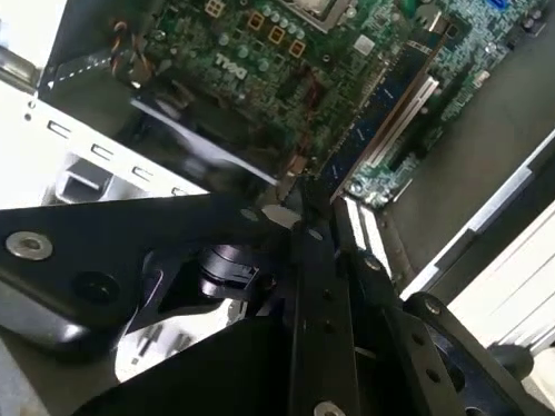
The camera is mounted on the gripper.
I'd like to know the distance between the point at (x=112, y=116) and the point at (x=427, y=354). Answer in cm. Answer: Around 22.1cm.
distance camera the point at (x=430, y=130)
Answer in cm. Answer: 37.3cm or so.
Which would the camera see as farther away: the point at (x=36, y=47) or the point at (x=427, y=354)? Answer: That would be the point at (x=36, y=47).
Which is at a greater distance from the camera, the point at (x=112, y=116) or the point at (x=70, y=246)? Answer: The point at (x=112, y=116), it's more distant.
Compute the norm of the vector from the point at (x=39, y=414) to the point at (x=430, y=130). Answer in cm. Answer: The distance is about 36.5cm.
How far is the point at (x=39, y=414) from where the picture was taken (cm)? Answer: Estimated at 6.1cm.
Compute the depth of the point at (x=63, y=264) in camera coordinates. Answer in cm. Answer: 7.2cm.
